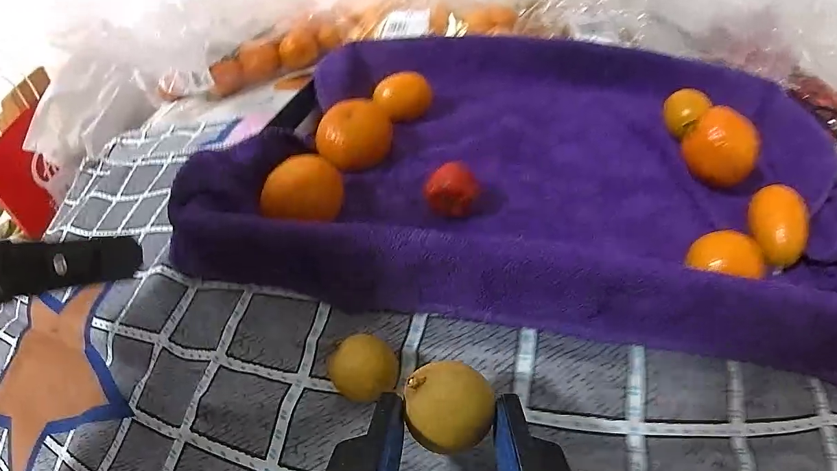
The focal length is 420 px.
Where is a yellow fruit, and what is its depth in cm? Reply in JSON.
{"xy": [449, 400], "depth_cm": 10.4}
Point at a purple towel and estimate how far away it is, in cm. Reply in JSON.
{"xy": [583, 230], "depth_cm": 17.9}
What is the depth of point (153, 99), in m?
0.428
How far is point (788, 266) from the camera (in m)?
0.146
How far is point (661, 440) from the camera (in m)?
0.126
